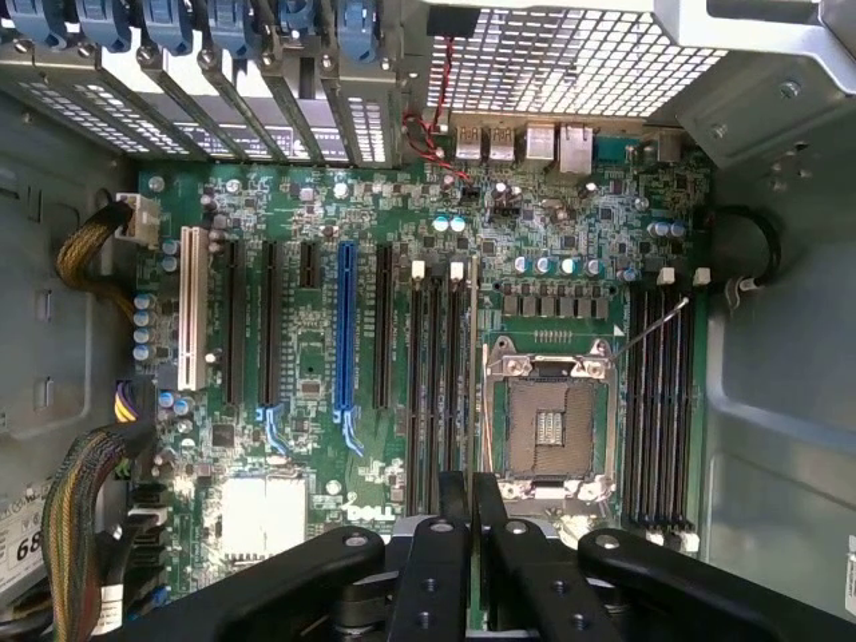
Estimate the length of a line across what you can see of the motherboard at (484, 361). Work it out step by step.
True size ≈ 30.8 cm
Edges: (154, 381), (702, 348)
Size in the image = √((702 - 154)² + (381 - 348)²) = 549 px
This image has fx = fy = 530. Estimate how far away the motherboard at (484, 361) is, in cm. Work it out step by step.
Distance from the camera = focal length × true size / size in the image = 530 × 30.8 / 549 = 29.7 cm
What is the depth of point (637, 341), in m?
0.298
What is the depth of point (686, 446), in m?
0.301
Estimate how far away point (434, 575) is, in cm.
8.8
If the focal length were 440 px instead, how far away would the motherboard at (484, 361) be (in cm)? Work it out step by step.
Distance from the camera = focal length × true size / size in the image = 440 × 30.8 / 549 = 24.7 cm
